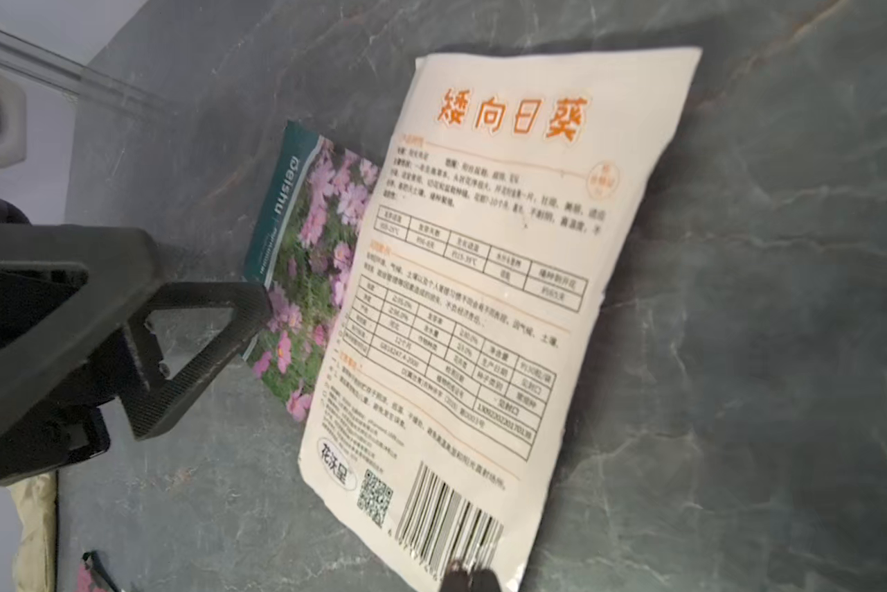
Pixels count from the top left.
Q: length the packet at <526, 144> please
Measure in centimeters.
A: 17.2
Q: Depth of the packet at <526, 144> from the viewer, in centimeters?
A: 14.5
